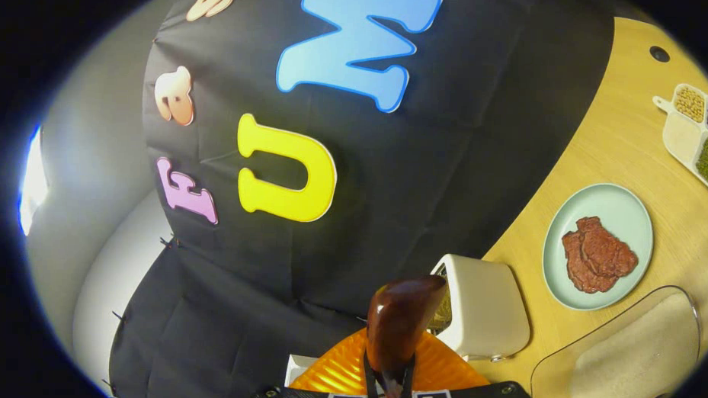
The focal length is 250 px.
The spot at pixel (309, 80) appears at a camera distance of 0.438 meters.
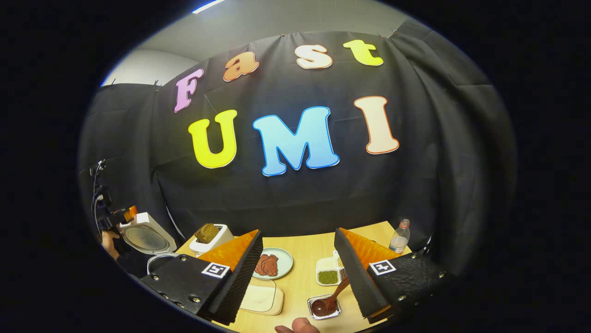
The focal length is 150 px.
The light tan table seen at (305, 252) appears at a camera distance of 0.515 meters.
